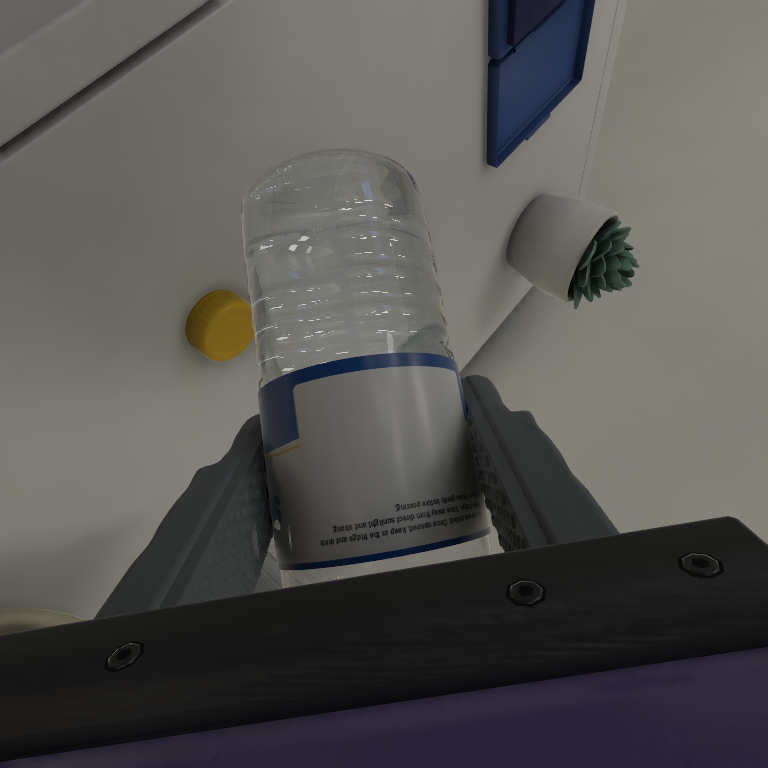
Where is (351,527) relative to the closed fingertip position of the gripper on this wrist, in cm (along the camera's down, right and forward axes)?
(1.9, -0.4, -5.7)

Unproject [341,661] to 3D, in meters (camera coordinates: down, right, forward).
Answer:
(0.031, -0.005, 0.060)

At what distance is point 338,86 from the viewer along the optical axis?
0.769 ft

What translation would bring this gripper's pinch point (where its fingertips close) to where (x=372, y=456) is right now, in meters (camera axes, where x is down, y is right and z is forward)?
(0.003, 0.001, -0.054)

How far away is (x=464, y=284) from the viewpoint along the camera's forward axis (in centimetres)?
44.8

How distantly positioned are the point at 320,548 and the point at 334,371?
0.142ft

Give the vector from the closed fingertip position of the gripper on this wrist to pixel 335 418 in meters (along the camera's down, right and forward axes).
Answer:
(-0.006, -0.008, -0.052)

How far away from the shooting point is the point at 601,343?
1.845 ft

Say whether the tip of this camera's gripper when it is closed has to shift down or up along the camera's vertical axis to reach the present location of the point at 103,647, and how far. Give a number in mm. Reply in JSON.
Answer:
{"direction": "down", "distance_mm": 19}

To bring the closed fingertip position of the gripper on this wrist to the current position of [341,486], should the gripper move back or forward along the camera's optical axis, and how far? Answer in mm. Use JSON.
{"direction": "back", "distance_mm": 55}

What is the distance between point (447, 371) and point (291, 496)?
0.05 metres

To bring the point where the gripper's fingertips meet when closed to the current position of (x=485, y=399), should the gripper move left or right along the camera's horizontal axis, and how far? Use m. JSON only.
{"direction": "right", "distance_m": 0.033}

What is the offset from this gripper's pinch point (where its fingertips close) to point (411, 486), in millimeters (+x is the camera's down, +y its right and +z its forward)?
(10, 11, -54)

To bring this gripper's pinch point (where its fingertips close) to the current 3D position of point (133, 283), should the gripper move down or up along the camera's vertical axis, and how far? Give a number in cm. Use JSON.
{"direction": "up", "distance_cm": 5.3}

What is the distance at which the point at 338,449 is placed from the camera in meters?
0.13

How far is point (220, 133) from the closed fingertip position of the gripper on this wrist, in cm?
12.4

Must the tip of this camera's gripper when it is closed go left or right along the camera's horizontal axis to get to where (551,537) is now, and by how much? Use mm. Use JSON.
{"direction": "right", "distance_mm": 32}

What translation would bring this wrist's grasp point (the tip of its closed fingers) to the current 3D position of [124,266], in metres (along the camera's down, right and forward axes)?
(-0.058, -0.092, 0.015)

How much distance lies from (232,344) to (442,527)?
0.15 m

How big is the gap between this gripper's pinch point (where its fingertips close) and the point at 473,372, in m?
0.40
